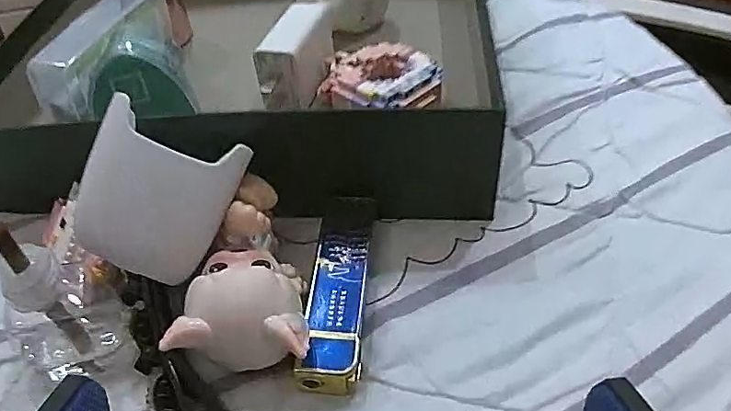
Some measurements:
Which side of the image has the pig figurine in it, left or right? Left.
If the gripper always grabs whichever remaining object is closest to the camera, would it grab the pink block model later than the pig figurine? Yes.
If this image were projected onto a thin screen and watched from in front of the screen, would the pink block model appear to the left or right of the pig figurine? Right.
